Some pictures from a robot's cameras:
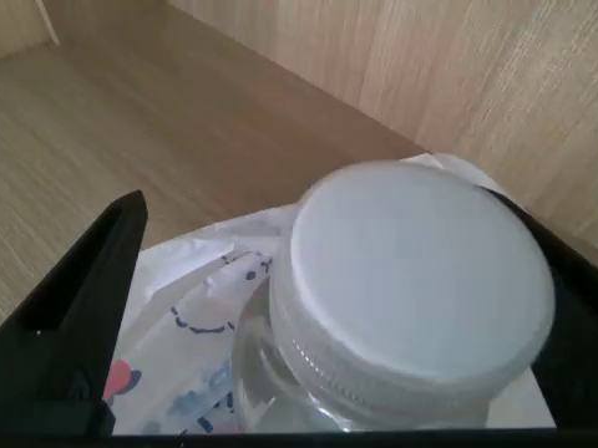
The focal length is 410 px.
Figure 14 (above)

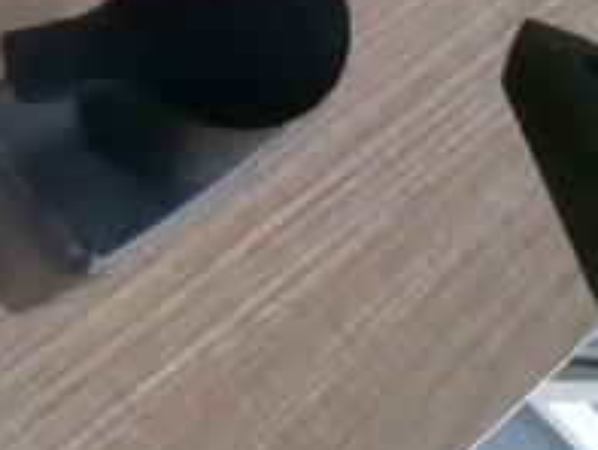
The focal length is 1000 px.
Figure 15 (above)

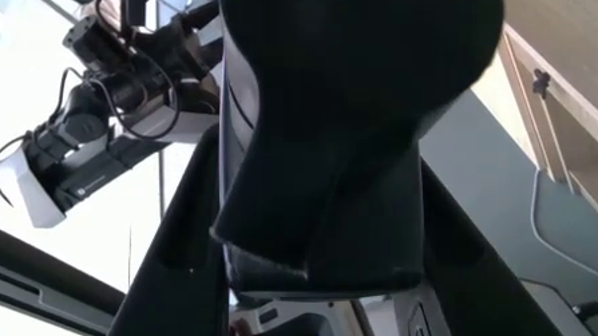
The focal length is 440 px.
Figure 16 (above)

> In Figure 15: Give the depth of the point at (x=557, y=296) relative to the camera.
roughly 301 millimeters
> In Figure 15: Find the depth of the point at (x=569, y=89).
roughly 116 millimeters
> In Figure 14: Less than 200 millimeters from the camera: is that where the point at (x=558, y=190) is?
no
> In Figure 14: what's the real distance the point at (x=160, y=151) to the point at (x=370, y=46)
roughly 187 millimeters
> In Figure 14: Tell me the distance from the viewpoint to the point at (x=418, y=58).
roughly 299 millimeters
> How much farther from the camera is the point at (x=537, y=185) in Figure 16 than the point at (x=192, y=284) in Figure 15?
1015 millimeters
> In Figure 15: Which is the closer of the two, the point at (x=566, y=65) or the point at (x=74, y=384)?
the point at (x=566, y=65)
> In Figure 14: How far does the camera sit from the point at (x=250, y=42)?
roughly 398 millimeters
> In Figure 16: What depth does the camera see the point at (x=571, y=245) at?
roughly 1163 millimeters
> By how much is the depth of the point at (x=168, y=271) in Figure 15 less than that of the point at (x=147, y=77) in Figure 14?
132 millimeters
